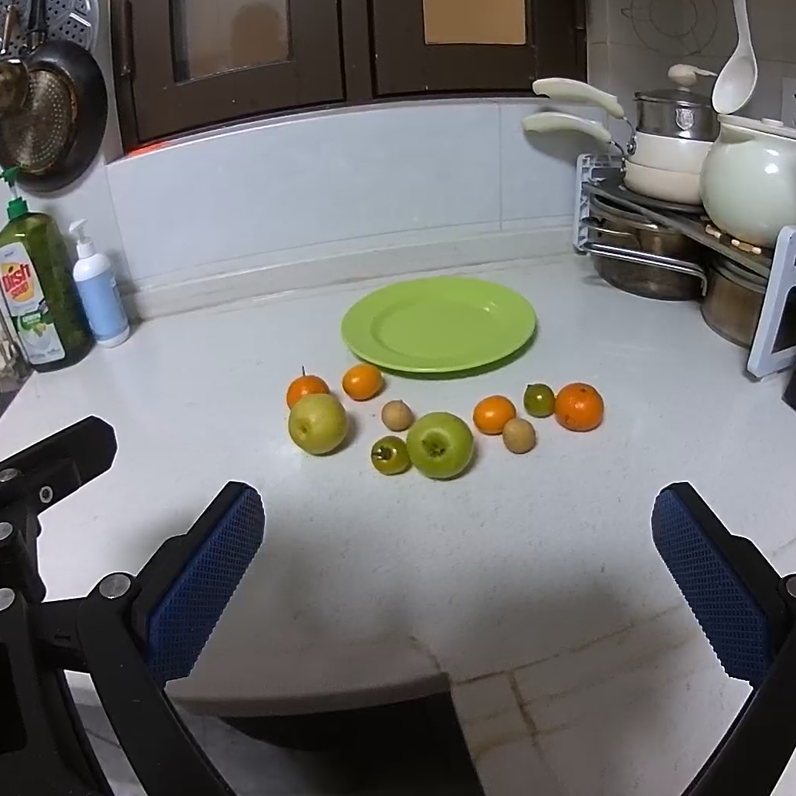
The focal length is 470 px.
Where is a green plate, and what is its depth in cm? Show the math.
Location: (436, 323)
Edges: (341, 329), (535, 320)
Size in the image = √((535 - 341)² + (329 - 320)²) = 194 px
Physical size ≈ 21.8 cm
Depth = focal length × physical size / size in the image = 470 × 21.8 / 194 = 52.8 cm
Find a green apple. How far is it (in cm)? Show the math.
Location: (440, 440)
Edges: (416, 420), (464, 469)
Size in the image = √((464 - 416)² + (469 - 420)²) = 69 px
Physical size ≈ 5.0 cm
Depth = focal length × physical size / size in the image = 470 × 5.0 / 69 = 34.1 cm
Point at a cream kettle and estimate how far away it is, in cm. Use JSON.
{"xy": [764, 170], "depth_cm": 36.4}
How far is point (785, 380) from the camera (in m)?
0.431
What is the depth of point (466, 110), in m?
0.621
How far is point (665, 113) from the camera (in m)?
0.520
